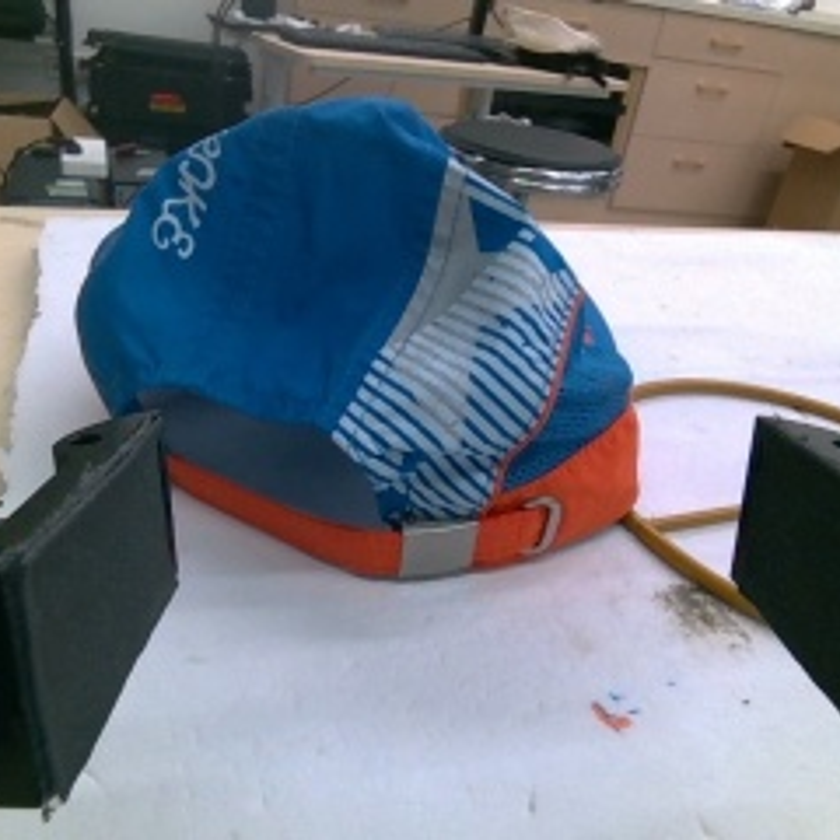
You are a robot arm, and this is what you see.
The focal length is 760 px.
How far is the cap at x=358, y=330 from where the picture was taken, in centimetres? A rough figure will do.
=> about 20 cm
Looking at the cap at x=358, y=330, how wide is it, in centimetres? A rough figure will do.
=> about 15 cm
